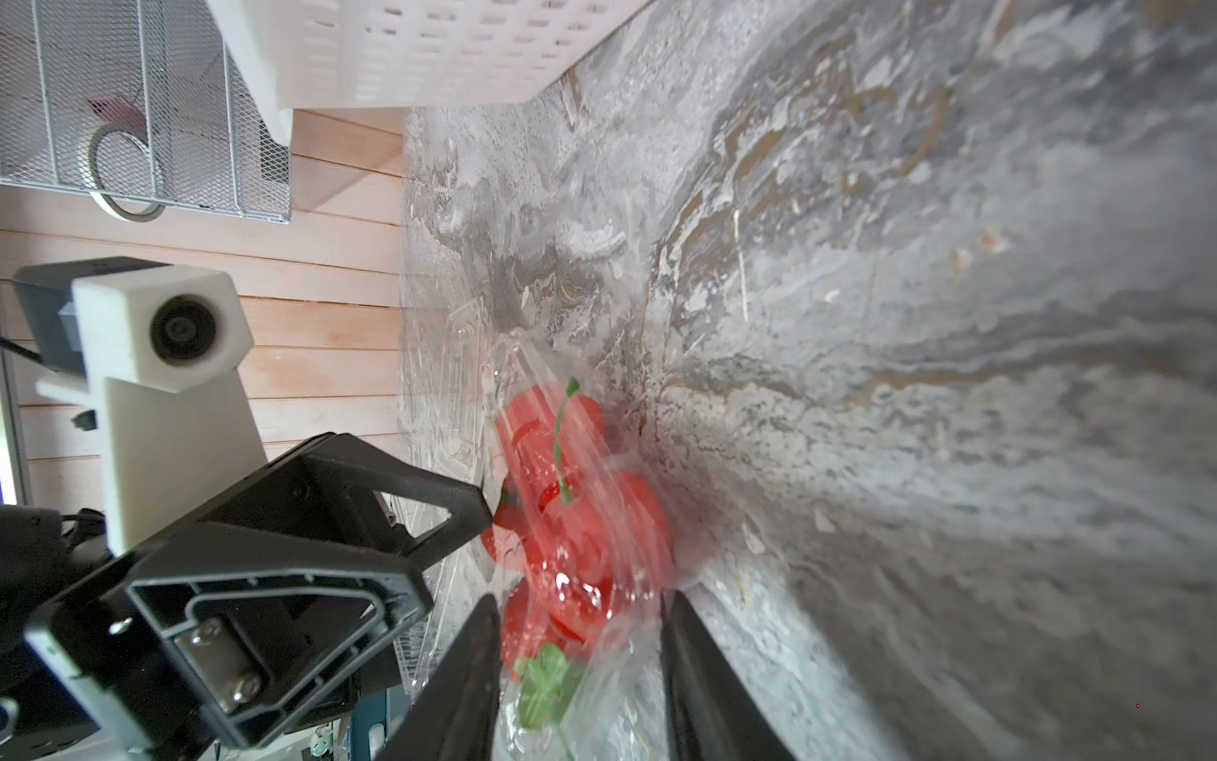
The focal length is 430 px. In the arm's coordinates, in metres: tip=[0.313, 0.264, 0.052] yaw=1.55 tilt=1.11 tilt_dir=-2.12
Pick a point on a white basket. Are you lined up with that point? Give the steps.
White basket: at (319, 54)
Spot straight below the gripper: (715, 577)
Gap right in the image ≈ -0.057 m
Gap up in the image ≈ 0.134 m
Image right, in the arm's axes = (cos(yaw), sin(yaw)) = (cos(1.55), sin(1.55)) = (0.021, 1.000)
Image up, in the arm's axes = (-sin(yaw), cos(yaw)) = (-1.000, 0.021)
Move = gap right * image right + gap up * image up = -0.057 * (0.021, 1.000) + 0.134 * (-1.000, 0.021) = (-0.135, -0.054) m
New position = tip + move = (0.313, 0.264) + (-0.135, -0.054) = (0.178, 0.210) m
Distance to move = sqrt((-0.135)^2 + (-0.054)^2) = 0.145 m
Lined up (within 0.02 m)? 0.145 >= 0.02, so no
